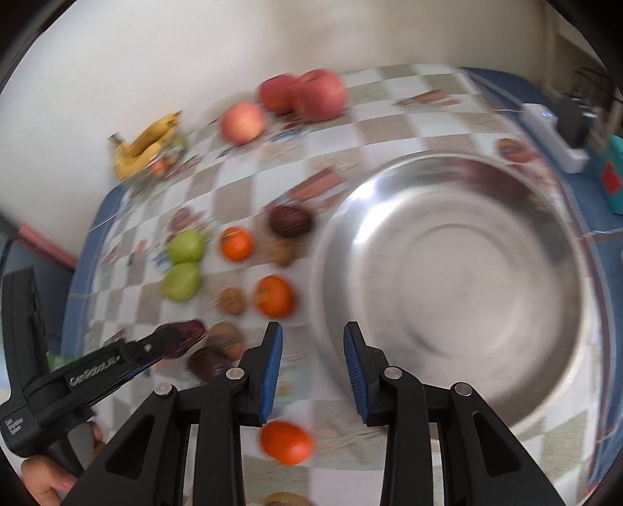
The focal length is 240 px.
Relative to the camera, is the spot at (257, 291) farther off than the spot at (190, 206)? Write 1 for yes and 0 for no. 0
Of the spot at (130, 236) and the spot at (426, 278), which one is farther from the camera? spot at (130, 236)
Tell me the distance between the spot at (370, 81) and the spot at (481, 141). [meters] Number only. 0.214
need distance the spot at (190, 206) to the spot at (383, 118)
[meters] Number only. 0.282
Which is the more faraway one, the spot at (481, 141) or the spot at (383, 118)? spot at (383, 118)
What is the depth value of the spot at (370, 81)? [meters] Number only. 0.289
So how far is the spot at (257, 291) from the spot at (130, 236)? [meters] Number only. 0.346
